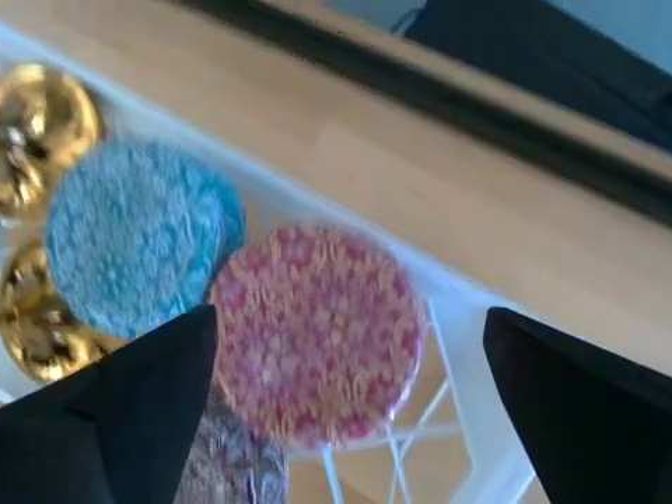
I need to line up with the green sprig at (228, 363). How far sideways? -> I can't see the green sprig here.
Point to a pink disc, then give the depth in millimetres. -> (318, 333), 123 millimetres
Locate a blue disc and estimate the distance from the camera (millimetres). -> (142, 241), 134 millimetres
